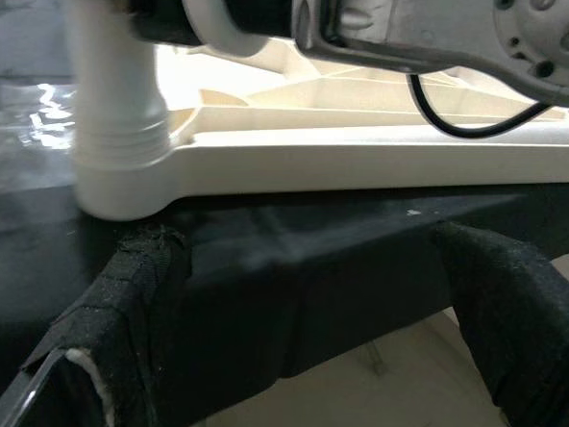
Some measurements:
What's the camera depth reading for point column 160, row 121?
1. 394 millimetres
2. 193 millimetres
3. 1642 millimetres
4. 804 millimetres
2. 193 millimetres
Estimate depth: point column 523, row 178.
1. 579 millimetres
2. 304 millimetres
2. 304 millimetres
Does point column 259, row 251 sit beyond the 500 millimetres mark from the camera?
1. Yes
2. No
2. No
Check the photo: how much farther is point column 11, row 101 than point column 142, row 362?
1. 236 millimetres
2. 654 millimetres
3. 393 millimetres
1. 236 millimetres
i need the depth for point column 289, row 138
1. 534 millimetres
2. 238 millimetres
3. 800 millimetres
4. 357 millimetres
2. 238 millimetres
